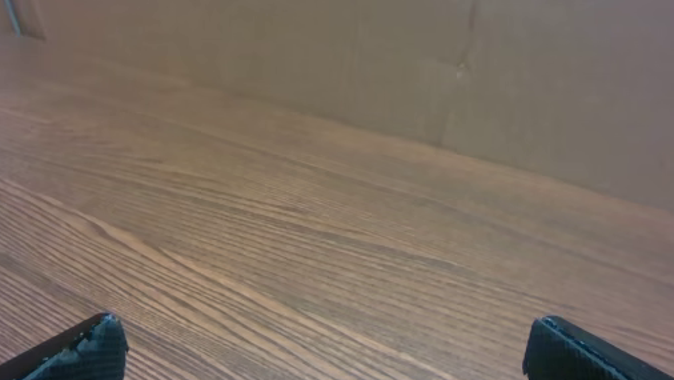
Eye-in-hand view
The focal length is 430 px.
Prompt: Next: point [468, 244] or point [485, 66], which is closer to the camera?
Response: Comparing point [468, 244] with point [485, 66], the nearer to the camera is point [468, 244].

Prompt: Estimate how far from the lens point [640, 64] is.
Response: Point [640, 64] has a depth from the camera of 485mm.

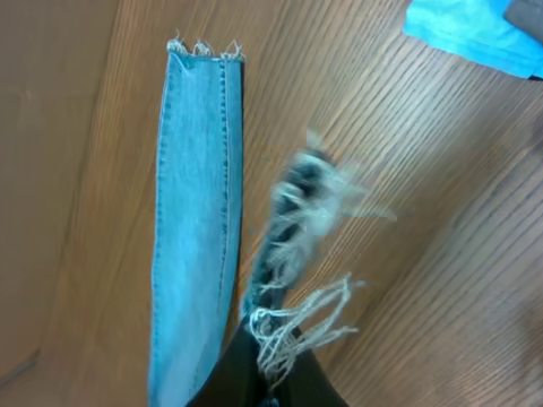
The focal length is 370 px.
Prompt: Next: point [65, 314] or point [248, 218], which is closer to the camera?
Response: Comparing point [65, 314] with point [248, 218], the nearer to the camera is point [248, 218].

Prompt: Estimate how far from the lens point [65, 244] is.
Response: Point [65, 244] has a depth from the camera of 797mm.

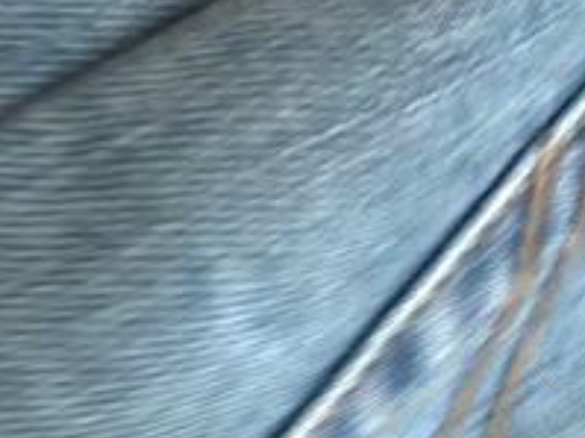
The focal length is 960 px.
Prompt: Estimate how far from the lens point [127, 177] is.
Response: Point [127, 177] has a depth from the camera of 91mm.

